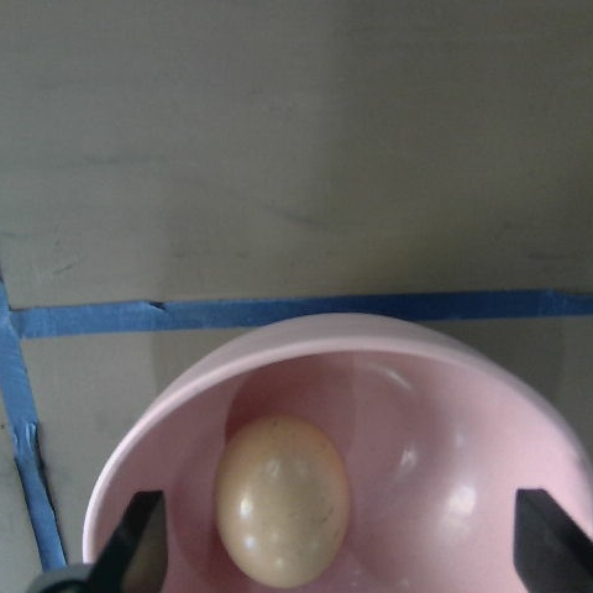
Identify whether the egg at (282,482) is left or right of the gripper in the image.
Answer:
Pretty sure it's left.
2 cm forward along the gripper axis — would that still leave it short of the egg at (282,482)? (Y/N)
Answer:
N
